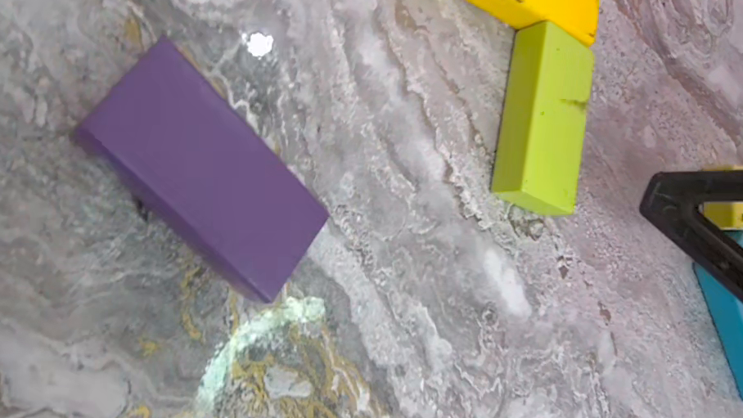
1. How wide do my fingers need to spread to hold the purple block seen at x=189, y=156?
Roughly 1.2 in.
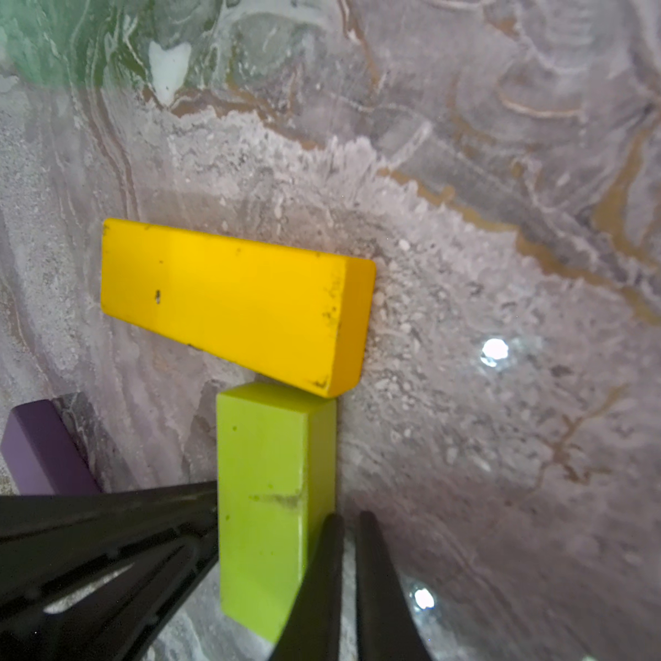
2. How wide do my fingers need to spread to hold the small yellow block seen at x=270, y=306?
Roughly 1.1 in.
